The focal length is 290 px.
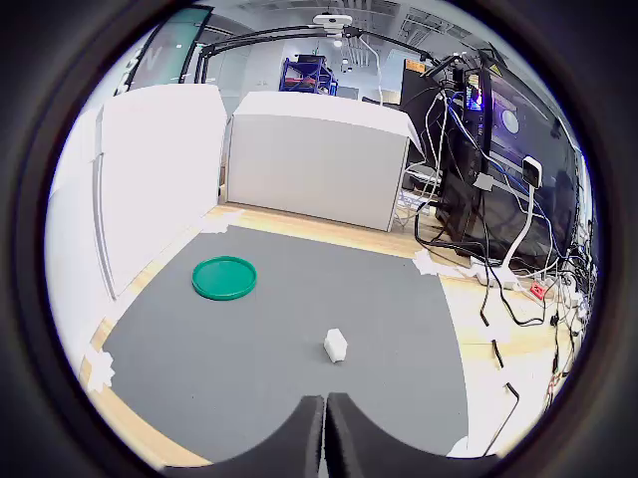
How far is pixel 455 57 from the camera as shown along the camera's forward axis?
35.4 centimetres

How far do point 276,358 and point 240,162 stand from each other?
0.405 m

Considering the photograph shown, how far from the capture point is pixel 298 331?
0.913 feet

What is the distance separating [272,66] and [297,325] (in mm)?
4132

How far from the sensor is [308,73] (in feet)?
11.326

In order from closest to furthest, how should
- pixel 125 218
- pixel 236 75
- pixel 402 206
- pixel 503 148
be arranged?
pixel 125 218
pixel 503 148
pixel 402 206
pixel 236 75

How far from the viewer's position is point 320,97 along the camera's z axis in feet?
1.571

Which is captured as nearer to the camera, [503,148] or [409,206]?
[503,148]

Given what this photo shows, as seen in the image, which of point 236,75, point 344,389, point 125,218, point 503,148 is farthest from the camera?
point 236,75

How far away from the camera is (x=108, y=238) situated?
0.221 metres

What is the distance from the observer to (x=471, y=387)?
0.209 m

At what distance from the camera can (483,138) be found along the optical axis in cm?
37.8

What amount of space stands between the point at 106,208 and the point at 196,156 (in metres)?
0.234

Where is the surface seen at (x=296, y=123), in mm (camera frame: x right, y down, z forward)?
(-45, -221, 462)

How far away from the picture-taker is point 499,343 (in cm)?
26.9

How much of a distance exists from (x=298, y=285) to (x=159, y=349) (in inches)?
7.84

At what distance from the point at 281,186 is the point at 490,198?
41.0cm

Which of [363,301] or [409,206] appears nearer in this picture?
[363,301]

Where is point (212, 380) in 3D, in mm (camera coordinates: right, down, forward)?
(-96, 118, 200)

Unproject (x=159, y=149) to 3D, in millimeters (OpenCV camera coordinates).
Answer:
(-224, -135, 296)

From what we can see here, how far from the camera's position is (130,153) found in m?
0.228

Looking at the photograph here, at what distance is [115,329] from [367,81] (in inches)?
233.51

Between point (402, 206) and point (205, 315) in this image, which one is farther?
point (402, 206)
